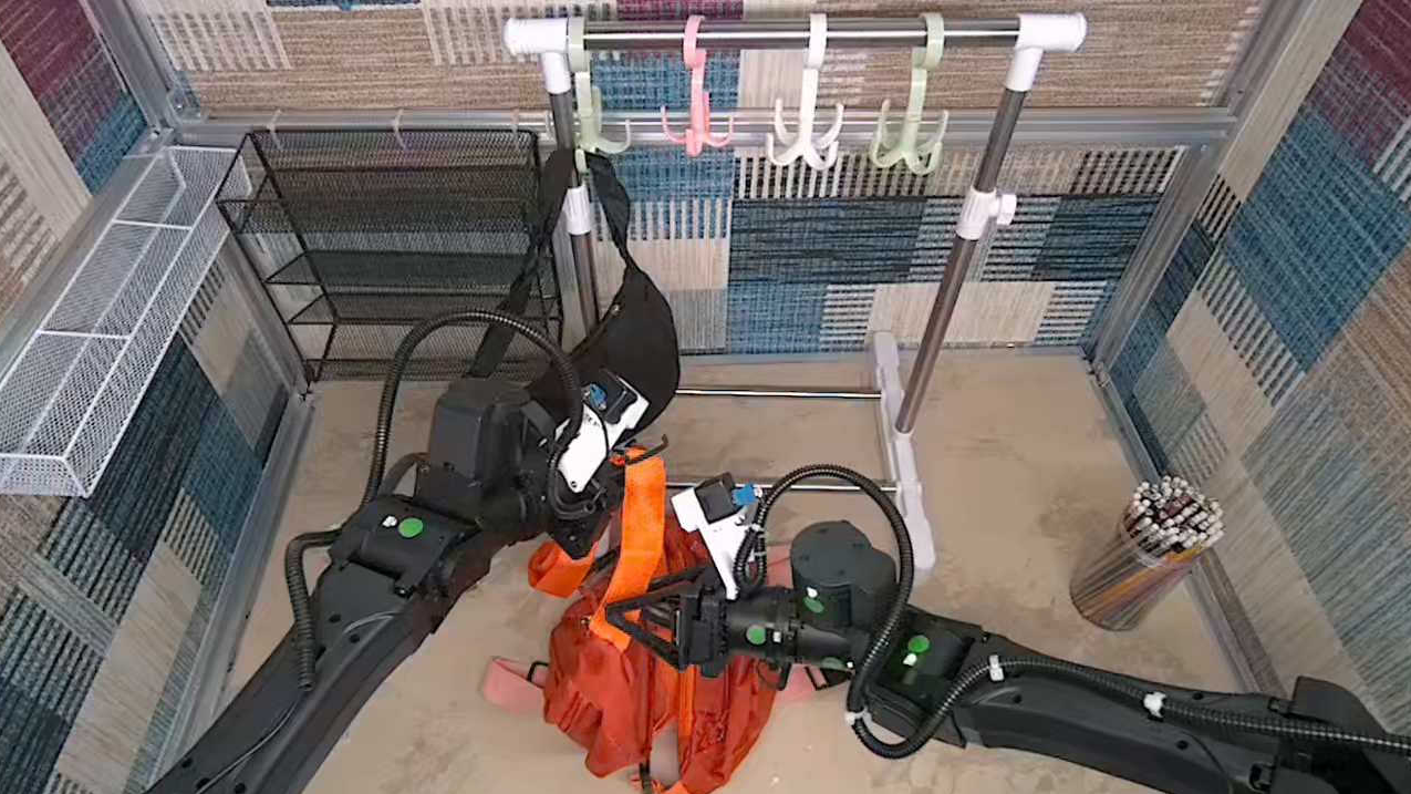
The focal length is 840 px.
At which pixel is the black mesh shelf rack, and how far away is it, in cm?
(345, 238), 110.5 cm
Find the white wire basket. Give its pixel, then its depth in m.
(163, 217), 0.907 m
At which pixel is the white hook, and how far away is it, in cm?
(825, 143), 77.9 cm
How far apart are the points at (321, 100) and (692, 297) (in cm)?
51.9
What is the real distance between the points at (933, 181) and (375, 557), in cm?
83.7
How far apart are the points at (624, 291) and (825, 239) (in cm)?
36.2
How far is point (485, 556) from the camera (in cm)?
57.5
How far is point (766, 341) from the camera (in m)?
1.245
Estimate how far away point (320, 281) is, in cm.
111.9
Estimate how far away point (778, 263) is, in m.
1.146
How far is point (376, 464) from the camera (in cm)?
61.2
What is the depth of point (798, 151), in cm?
76.3
